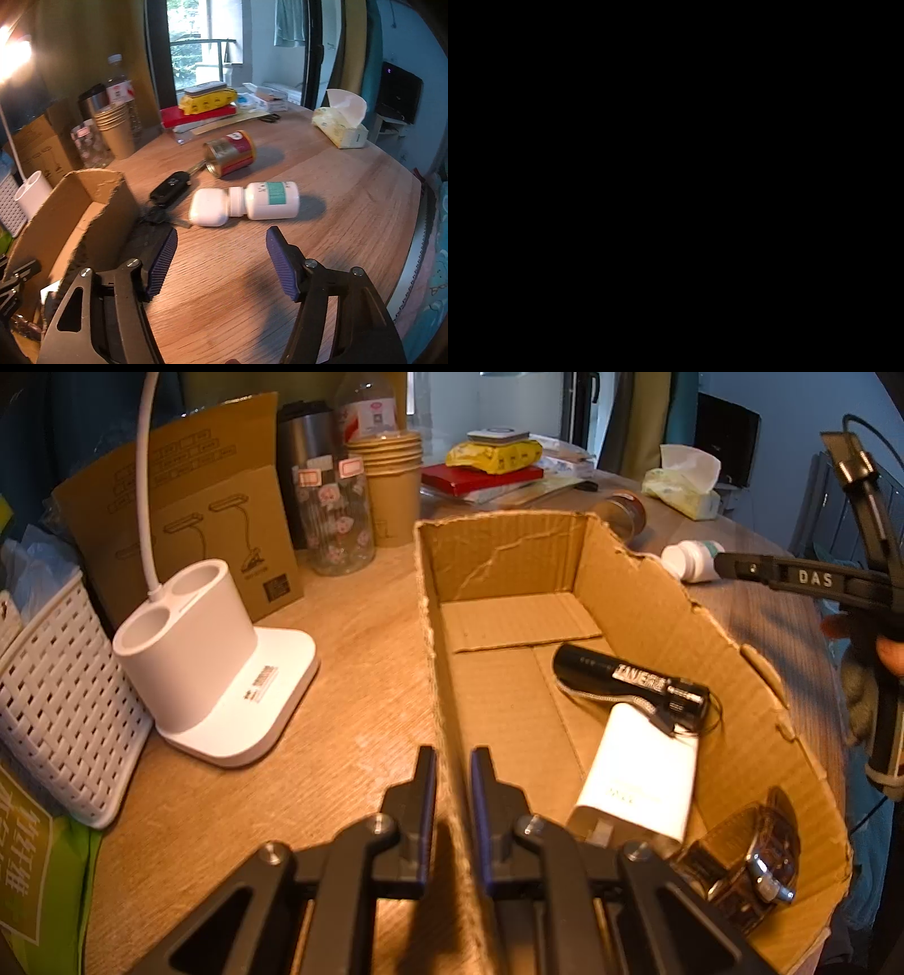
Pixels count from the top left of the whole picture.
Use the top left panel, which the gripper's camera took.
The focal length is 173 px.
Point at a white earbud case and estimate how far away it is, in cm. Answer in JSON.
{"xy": [208, 207], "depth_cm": 19.3}
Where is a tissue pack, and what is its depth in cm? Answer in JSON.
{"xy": [340, 128], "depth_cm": 27.9}
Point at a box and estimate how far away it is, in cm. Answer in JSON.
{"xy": [92, 196], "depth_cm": 22.2}
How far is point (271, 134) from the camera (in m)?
0.355
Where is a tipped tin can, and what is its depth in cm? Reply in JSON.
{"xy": [230, 152], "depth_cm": 23.0}
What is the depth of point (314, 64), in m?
0.706
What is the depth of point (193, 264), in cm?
16.4
